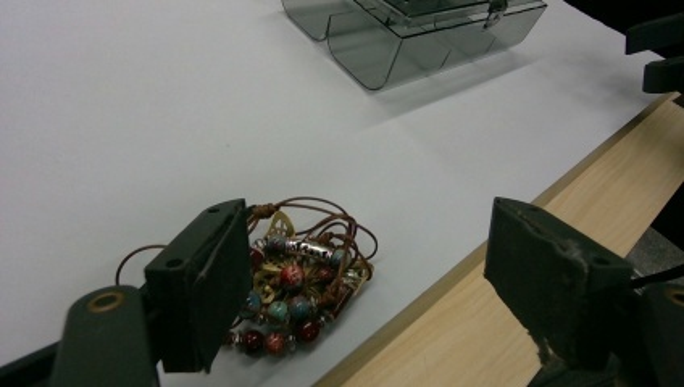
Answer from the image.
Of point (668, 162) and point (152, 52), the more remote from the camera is point (668, 162).
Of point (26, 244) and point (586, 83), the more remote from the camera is point (586, 83).
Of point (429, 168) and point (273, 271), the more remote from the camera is point (429, 168).
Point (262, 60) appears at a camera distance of 23.2 cm.
